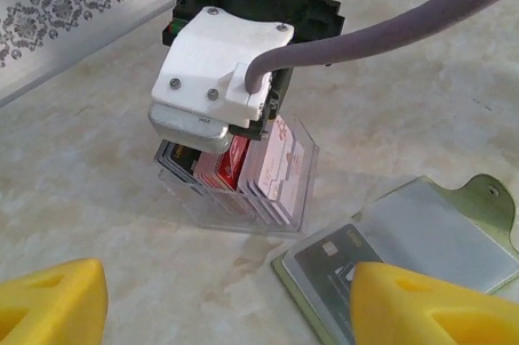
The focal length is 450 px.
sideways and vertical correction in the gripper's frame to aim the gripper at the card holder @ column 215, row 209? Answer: left 1.0 cm, down 16.7 cm
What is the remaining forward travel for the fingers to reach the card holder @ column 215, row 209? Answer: around 24.3 cm
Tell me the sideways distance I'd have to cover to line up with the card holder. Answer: left 1.0 cm
